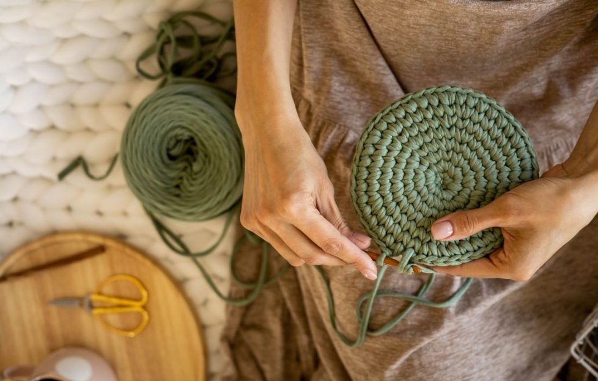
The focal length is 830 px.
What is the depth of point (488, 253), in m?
0.632
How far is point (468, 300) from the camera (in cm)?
71.5
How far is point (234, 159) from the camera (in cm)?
81.6
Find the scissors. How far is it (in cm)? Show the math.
Pixel: (111, 304)
Endpoints: (50, 301), (144, 308)
Span in the image = sqrt((144 - 50)**2 + (308 - 301)**2) = 94 px
Real span ~ 10.0 cm
Distance = focal length * real span / span in the image = 830 * 10.0 / 94 = 88.3 cm
